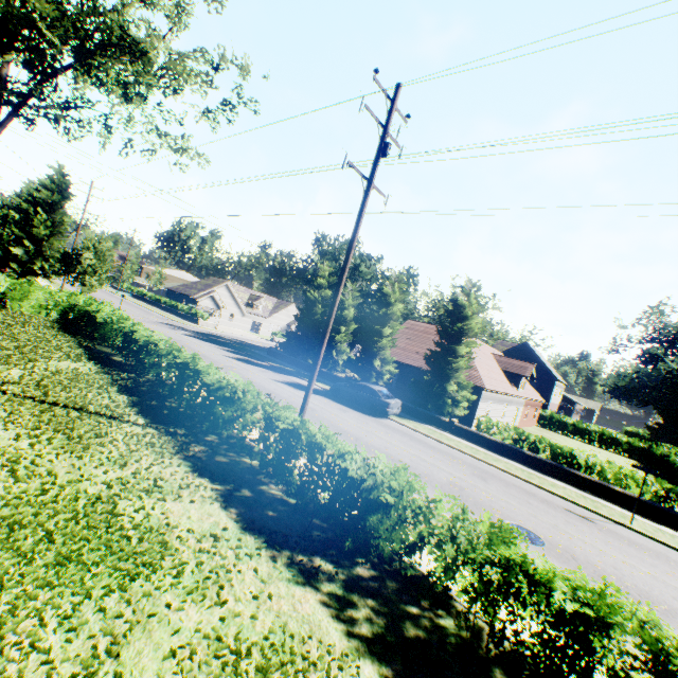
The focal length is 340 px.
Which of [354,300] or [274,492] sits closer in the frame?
[274,492]

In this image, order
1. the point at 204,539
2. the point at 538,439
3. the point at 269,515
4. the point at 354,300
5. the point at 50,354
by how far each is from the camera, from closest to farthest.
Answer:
1. the point at 204,539
2. the point at 269,515
3. the point at 50,354
4. the point at 538,439
5. the point at 354,300

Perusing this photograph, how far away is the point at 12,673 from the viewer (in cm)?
337

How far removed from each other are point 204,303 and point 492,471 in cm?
4981

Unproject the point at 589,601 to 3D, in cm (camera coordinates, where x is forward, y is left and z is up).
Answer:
(444, -328, -343)

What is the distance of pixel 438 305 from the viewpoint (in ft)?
197

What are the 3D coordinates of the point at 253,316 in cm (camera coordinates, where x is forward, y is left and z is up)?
(6341, 1595, 426)

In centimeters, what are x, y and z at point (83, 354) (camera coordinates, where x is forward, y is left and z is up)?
(1544, 1165, -70)

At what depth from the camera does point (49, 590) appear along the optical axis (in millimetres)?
4270

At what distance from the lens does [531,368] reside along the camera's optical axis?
34.1m

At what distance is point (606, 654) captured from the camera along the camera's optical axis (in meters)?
4.39

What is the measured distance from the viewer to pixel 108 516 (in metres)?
5.80

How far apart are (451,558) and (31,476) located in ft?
25.1

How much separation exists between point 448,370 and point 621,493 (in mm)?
10889

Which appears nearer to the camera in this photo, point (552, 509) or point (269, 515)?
point (269, 515)

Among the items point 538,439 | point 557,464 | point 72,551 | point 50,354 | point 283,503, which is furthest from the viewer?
point 538,439

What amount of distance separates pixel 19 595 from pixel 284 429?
5.28m

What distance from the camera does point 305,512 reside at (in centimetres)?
783

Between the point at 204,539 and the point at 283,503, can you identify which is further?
the point at 283,503

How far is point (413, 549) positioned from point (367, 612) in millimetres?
1245

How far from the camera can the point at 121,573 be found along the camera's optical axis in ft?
15.6

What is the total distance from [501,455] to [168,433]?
713 inches

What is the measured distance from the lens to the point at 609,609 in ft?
14.3
